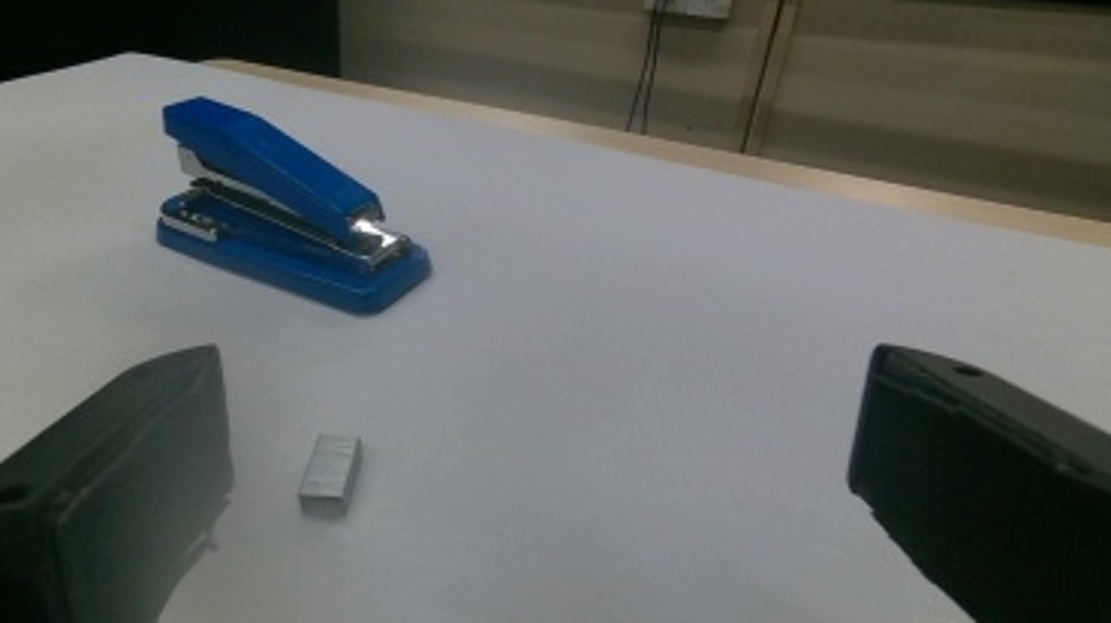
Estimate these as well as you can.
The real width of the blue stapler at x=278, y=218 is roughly 6cm.
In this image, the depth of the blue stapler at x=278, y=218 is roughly 28cm.
